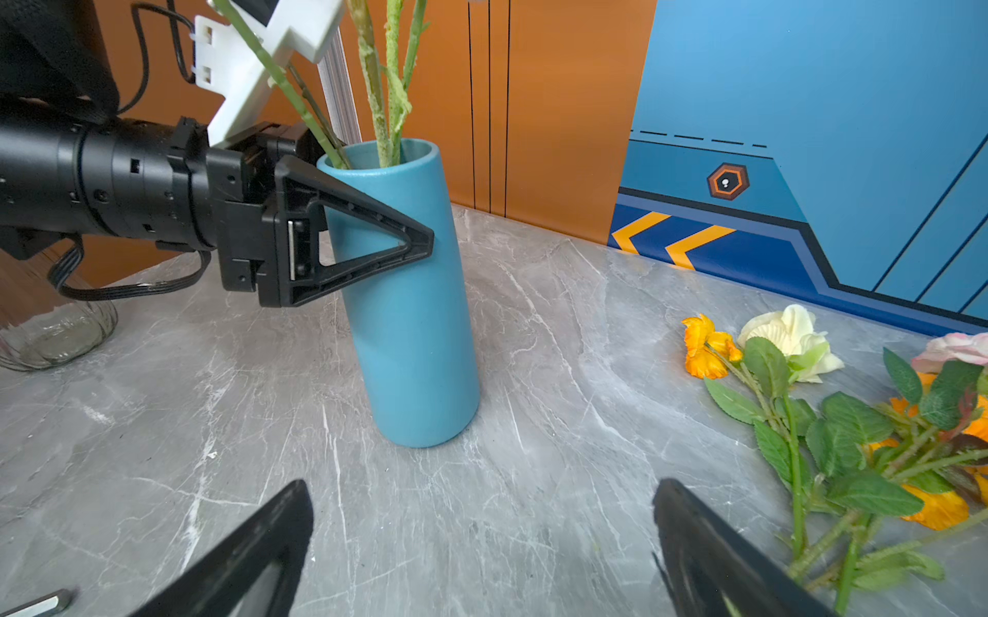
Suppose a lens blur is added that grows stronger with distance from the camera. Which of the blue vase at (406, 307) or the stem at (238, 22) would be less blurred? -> the stem
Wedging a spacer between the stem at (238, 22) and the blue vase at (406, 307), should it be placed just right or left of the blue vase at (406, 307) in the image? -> left
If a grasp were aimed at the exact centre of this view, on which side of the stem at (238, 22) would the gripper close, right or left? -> right
